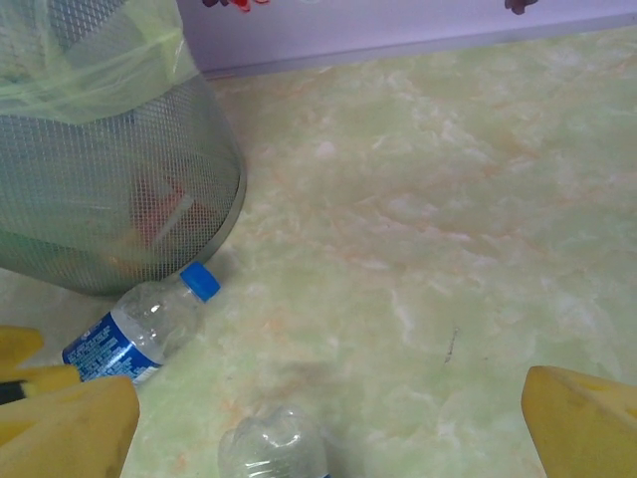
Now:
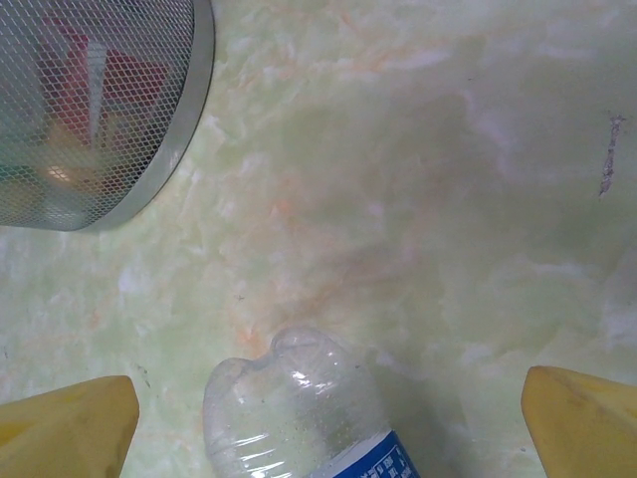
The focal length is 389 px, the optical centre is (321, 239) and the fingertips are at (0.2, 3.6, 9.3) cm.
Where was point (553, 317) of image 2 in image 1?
[416, 421]
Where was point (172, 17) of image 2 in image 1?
[228, 183]
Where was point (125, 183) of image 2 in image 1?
[160, 275]
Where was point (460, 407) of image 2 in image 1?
[363, 467]
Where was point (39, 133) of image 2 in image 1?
[118, 235]
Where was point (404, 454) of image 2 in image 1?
out of view
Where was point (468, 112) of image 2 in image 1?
[392, 302]
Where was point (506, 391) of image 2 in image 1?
[388, 459]
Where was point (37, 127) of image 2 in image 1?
[119, 231]
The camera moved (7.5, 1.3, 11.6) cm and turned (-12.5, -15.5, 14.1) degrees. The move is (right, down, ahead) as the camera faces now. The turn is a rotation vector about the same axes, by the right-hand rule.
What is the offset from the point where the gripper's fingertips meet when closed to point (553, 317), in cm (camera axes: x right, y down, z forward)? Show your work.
In image 1: (416, 421)
Lens distortion: small, but the parallax is too slight for a reliable depth
Depth ≈ 12.9 cm
Right of the camera = (x − centre x) × depth ÷ focal length = (553 − 321) × 12.9 ÷ 389 = 7.7 cm
Down from the camera = (y − centre y) × depth ÷ focal length = (317 − 239) × 12.9 ÷ 389 = 2.6 cm
From the fingertips = (right, down, depth) − fingertips = (7.7, 2.6, 12.9) − (0.2, 3.6, 9.3) = (7.5, -1.0, 3.6) cm
Between the fingers? no
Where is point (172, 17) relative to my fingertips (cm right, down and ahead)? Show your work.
In image 1: (228, 183)
Lens distortion: small
Without the rotation = (228, 183) rotated by (12.5, 15.5, -14.1) degrees = (311, 108)
Parallax in x = 311 − 172 = 139 px
Pixels from centre = 311 − 321 = -10 px
Depth = (focal length × move right − pixels from centre × move ahead) ÷ parallax = (389 × 7.5 − (-10) × 11.6) ÷ 139 = (2917.5 − (-116)) ÷ 139 = 3033.5 ÷ 139 = 21.8 cm
Right of the camera ≈ -8.5 cm
Down from the camera ≈ -12.6 cm
From the fingertips = (right, down, depth) − fingertips = (-8.5, -12.6, 21.8) − (0.2, 3.6, 9.3) = (-8.7, -16.2, 12.5) cm
Between the fingers? no
